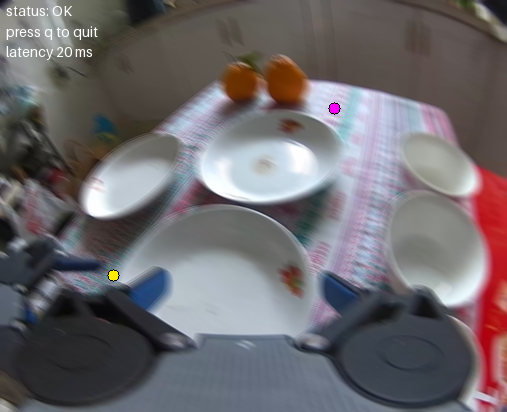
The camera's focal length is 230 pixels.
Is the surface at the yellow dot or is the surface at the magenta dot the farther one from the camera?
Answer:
surface at the magenta dot
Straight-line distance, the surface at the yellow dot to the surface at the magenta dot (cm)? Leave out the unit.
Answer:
43.8
